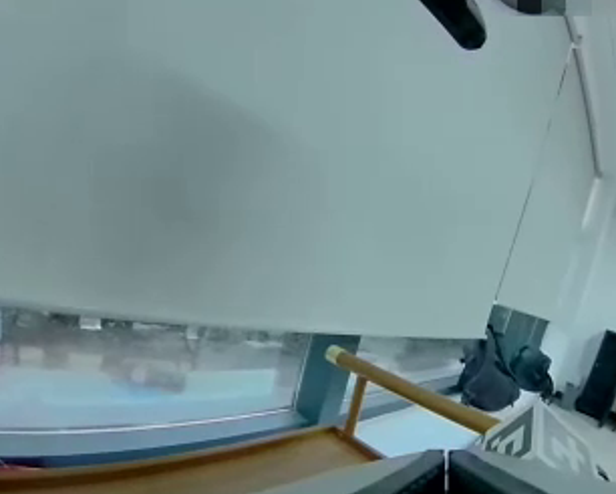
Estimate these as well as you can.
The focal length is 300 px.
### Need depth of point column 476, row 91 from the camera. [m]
0.871 m from the camera.

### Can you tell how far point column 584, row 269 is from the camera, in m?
Estimated at 2.189 m.

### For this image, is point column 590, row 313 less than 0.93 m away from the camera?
No.

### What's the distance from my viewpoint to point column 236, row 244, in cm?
Looks like 57.2 cm.

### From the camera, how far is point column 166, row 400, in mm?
That's 846 mm.

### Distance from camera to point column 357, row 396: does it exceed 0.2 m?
Yes.

